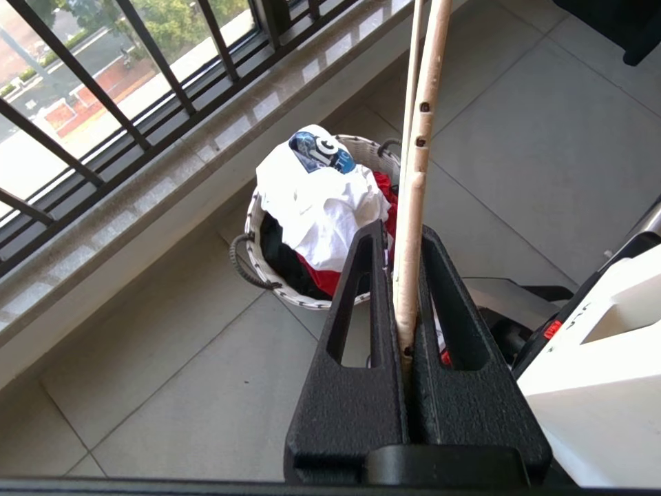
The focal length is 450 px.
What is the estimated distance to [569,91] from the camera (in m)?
1.316

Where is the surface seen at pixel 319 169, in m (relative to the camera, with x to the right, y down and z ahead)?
(-0.018, -0.142, 0.819)

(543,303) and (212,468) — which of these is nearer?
(543,303)

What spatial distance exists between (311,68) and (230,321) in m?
0.670

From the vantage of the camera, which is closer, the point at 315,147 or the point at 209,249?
the point at 315,147

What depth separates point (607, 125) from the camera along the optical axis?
1.282 meters

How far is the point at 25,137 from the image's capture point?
839mm

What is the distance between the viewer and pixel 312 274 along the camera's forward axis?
0.908m

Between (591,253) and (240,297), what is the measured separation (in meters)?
0.954

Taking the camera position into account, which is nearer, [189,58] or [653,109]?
[189,58]

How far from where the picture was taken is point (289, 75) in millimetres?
1099

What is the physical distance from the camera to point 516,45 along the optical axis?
1.365 meters

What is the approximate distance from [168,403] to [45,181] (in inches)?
23.14

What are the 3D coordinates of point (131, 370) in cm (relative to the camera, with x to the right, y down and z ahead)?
(-50.6, 31.4, 117.5)

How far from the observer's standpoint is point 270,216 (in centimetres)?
97.3

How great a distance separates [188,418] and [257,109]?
2.536 ft

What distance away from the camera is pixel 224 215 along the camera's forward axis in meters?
1.269

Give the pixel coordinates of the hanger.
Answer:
(419, 138)
